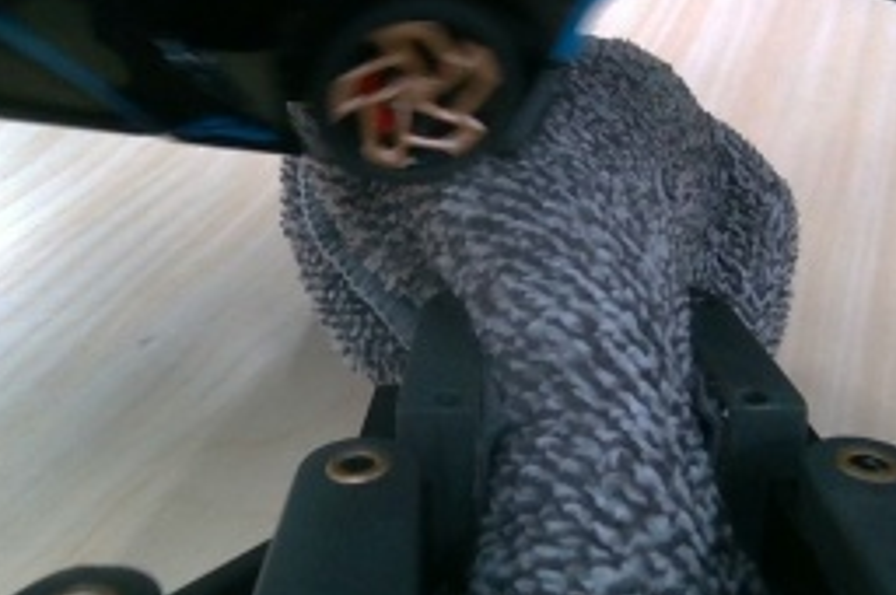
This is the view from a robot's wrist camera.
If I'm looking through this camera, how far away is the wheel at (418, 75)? 7cm
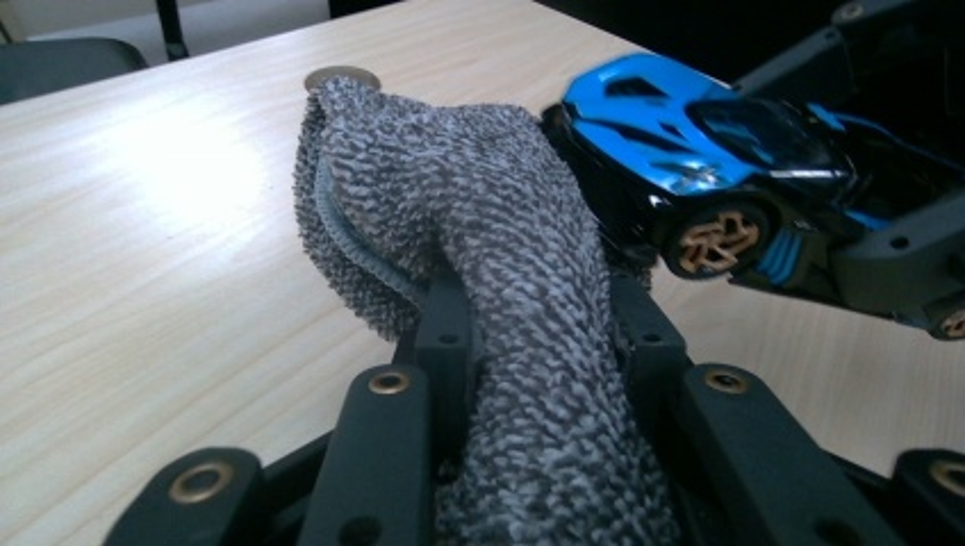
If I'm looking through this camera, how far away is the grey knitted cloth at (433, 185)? 9cm
